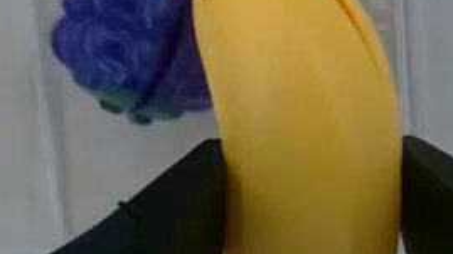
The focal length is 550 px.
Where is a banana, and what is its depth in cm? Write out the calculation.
Position in the image: (290, 46)
Opposite edges: (225, 151), (399, 133)
Apparent span = sqrt((399 - 225)^2 + (151 - 133)^2) = 175 px
Real span ≈ 2.8 cm
Distance from the camera = focal length * real span / apparent span = 550 * 2.8 / 175 = 8.8 cm
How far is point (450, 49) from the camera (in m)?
0.163
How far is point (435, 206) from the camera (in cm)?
8.4
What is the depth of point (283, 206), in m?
0.084
